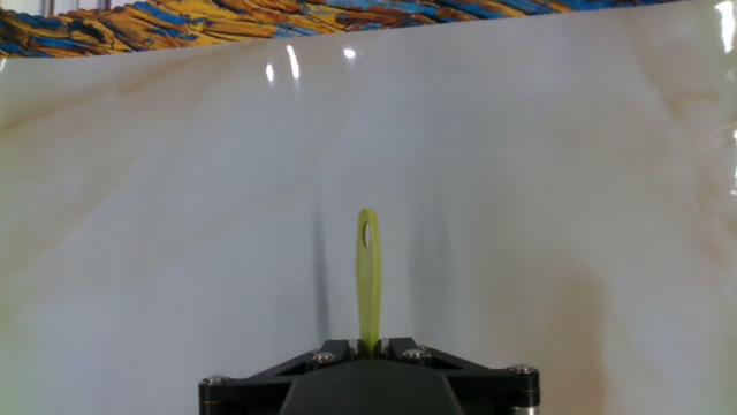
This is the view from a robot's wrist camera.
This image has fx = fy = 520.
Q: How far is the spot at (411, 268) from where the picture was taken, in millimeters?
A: 310 mm
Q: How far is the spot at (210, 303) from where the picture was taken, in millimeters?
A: 307 mm
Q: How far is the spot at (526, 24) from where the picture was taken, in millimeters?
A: 350 mm
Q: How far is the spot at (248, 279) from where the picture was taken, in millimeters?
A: 310 mm
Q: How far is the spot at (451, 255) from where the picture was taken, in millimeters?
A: 311 mm
